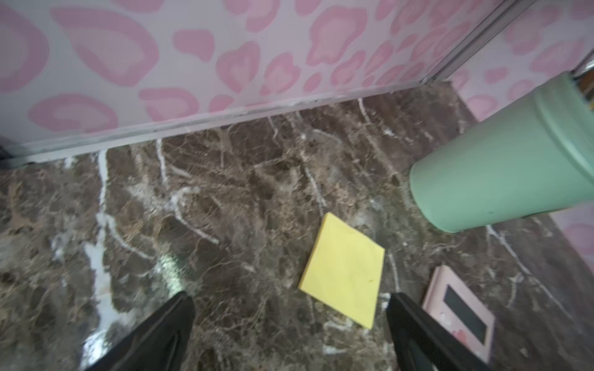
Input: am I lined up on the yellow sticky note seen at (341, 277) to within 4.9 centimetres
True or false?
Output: false
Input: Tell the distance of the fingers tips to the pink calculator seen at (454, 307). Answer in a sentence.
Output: The straight-line distance between the gripper tips and the pink calculator seen at (454, 307) is 225 millimetres.
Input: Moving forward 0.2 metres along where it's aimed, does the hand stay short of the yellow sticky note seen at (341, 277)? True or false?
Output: false
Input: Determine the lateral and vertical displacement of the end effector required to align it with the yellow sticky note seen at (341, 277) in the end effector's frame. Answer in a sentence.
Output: In the gripper's frame, pointing the fingers straight at the yellow sticky note seen at (341, 277) calls for a shift of 49 millimetres to the right and 75 millimetres down.
